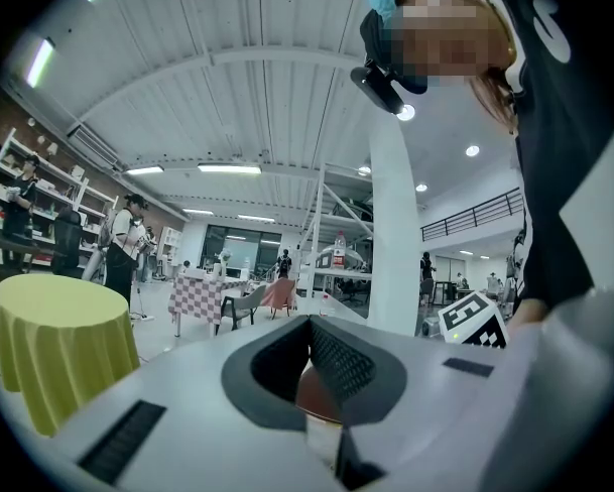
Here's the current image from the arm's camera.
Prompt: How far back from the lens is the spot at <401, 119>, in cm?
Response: Depth: 302.9 cm.

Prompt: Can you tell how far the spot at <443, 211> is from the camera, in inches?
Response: About 222.2 in from the camera.

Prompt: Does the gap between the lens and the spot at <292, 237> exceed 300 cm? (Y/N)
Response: Y

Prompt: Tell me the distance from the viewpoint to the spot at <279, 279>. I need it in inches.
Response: That's 105.9 in.

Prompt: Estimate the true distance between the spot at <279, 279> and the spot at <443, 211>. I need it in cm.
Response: Best guess: 780.0 cm.

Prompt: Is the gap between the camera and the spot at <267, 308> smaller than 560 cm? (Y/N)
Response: Y

